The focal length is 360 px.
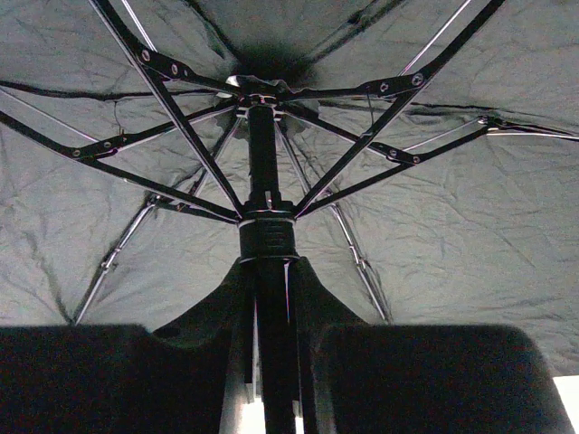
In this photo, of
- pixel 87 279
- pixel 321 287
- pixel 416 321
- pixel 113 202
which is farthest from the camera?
pixel 416 321

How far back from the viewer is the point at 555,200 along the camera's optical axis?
0.481 metres

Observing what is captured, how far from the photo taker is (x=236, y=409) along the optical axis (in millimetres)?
78

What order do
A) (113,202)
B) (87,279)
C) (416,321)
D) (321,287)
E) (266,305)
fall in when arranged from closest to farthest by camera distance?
(321,287) → (266,305) → (113,202) → (87,279) → (416,321)

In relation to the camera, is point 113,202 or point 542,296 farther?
point 542,296

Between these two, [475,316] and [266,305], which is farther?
[475,316]

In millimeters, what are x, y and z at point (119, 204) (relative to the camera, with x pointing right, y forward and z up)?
(-217, 445, 18)

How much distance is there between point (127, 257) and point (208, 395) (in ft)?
1.530

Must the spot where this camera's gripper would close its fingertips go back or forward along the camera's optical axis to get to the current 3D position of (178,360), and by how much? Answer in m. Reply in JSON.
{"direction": "back", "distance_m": 0.105}

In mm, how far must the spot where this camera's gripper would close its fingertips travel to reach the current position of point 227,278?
36

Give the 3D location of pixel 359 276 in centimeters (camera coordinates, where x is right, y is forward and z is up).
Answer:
(9.3, 49.1, -7.9)

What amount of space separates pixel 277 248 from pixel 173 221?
1.117 ft

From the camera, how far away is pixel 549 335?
1.746 feet

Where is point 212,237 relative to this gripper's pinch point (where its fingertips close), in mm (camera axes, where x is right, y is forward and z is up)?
(-99, 321, -5)

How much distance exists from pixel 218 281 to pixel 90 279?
173 mm

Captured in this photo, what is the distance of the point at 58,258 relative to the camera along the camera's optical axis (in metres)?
0.470

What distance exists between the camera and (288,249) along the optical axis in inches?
6.16

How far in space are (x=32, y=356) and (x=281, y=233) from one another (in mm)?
128

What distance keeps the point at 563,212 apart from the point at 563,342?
0.207m

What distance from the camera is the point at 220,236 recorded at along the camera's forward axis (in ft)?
1.541

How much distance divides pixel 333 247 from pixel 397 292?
4.67 inches

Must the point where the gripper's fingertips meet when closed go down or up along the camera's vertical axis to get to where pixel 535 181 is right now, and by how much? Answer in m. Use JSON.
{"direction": "up", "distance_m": 0.070}

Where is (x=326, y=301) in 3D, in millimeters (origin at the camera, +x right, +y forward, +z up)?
(9, 94, -22)

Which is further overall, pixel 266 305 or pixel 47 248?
pixel 47 248

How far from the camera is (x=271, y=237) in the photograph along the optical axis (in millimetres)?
156

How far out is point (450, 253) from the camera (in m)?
0.493

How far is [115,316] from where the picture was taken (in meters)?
0.493
